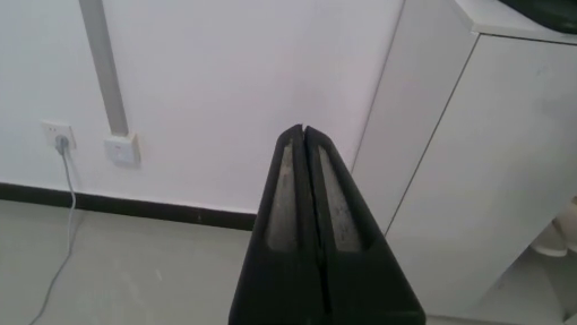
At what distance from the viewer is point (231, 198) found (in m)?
0.832

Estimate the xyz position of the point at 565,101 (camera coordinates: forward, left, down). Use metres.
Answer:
(0.390, -0.288, -0.064)

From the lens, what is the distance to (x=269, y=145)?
0.726 metres

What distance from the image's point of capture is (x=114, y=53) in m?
0.615

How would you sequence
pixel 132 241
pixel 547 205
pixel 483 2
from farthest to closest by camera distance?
pixel 132 241
pixel 547 205
pixel 483 2

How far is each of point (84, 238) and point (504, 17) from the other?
878 mm

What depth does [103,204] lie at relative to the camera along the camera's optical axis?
0.846 m

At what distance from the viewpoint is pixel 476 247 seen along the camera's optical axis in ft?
1.833

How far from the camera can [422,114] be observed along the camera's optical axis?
0.444m

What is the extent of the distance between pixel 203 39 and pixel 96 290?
56.2cm

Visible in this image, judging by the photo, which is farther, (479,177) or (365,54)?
(365,54)

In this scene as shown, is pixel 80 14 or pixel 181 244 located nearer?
pixel 80 14

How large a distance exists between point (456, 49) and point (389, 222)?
0.252 meters

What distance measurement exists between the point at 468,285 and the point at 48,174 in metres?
0.883

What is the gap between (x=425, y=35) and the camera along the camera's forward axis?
452 mm

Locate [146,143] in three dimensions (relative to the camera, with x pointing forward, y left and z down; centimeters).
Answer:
(73.5, 29.0, -3.9)

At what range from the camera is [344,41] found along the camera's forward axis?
59.4 centimetres

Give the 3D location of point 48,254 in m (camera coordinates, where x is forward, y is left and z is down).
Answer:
(0.791, 0.533, 0.203)

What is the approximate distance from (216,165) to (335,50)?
341 millimetres

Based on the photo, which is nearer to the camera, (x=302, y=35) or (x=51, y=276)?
(x=302, y=35)

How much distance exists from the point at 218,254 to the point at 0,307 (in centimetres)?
44.4

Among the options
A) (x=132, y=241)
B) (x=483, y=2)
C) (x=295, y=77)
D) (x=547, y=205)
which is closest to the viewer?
(x=483, y=2)

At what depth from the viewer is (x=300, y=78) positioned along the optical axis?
63.7cm
